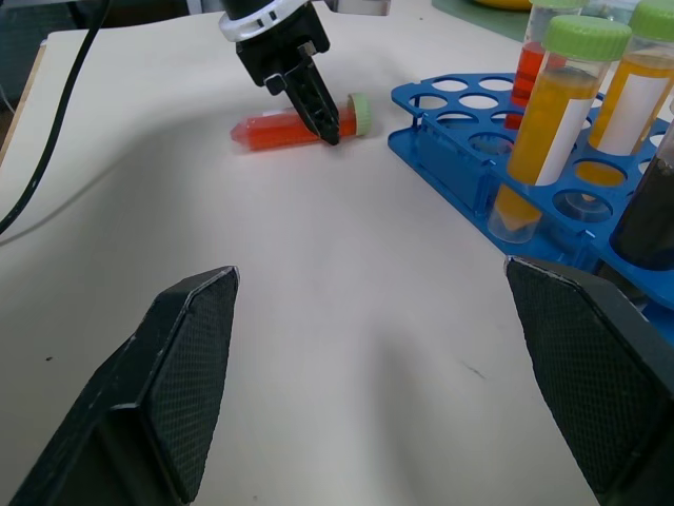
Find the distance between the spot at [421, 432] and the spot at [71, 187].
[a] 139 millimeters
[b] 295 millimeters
b
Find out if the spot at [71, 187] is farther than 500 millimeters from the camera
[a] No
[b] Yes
a
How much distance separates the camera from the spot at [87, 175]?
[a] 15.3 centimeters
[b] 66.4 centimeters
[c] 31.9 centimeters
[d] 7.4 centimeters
c
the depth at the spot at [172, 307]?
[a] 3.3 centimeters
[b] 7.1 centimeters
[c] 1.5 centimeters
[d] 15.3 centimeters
b
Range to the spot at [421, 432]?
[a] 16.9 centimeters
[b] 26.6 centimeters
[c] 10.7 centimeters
a
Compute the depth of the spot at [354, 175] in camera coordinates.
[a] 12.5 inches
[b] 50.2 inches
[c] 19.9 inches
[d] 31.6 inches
a
